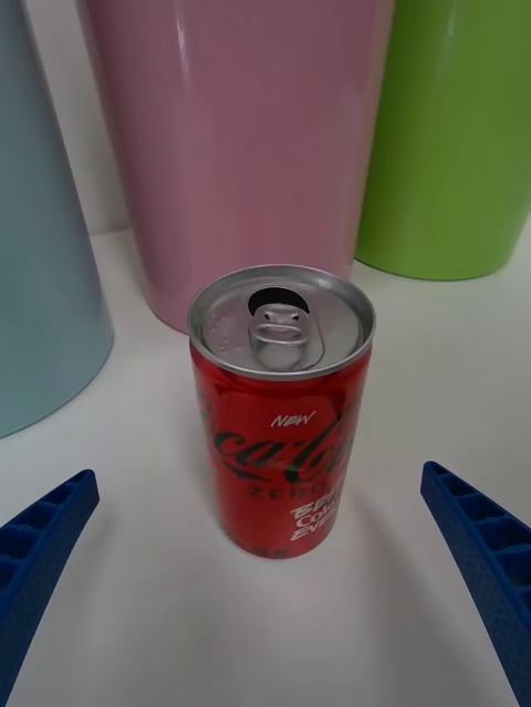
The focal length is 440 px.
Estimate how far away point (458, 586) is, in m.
0.156
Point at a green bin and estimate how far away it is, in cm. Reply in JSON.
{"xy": [454, 132], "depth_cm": 25.4}
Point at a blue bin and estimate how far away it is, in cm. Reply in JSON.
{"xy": [39, 233], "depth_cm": 18.5}
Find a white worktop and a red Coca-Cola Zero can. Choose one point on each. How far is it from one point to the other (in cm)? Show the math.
White worktop: at (441, 365), depth: about 25.2 cm
Red Coca-Cola Zero can: at (281, 412), depth: about 10.9 cm
Gap in the image plane: about 10.0 cm
Depth gap = 25.2 - 10.9 = 14.3 cm
Total distance = sqrt(gap in the image plane^2 + depth gap^2) = sqrt(10.0^2 + 14.3^2) = 17.4 cm
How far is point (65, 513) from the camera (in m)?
0.125
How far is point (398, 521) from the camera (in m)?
0.177
